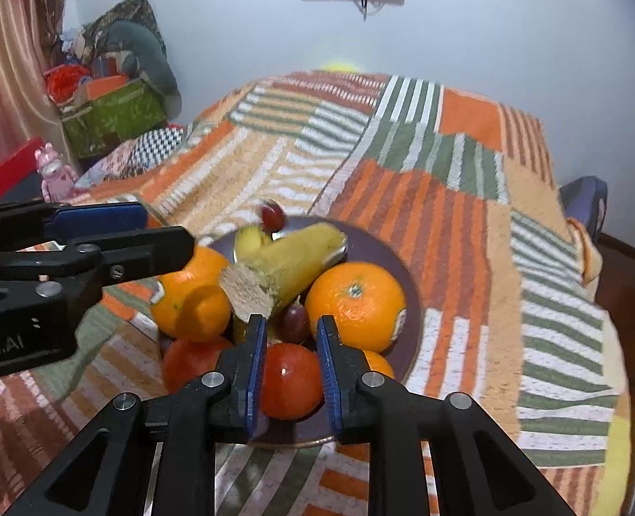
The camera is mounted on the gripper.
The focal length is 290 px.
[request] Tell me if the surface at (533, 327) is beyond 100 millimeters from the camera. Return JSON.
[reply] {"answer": true}
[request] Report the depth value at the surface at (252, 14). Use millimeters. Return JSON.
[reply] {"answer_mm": 894}
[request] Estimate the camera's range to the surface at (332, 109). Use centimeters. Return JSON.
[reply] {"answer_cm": 39.8}
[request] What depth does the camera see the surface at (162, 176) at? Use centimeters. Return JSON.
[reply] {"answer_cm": 29.1}
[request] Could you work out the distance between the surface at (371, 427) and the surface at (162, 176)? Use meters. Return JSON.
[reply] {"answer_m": 0.326}
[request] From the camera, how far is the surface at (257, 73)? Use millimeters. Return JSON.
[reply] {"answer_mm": 1110}
